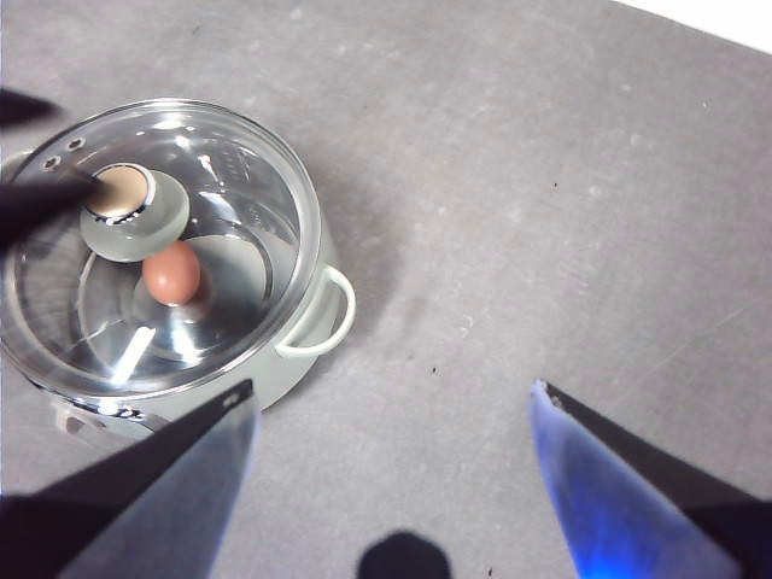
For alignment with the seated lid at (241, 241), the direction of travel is left.
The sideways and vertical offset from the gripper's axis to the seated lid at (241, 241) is 143 millimeters to the left and 72 millimeters down.
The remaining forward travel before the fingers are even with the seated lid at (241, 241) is 375 millimeters.
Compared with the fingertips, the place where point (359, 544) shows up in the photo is lower.
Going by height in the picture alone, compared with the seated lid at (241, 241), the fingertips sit lower.
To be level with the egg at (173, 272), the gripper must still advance 287 millimeters.
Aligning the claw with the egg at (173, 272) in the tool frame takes 173 millimeters to the left and 70 millimeters down.
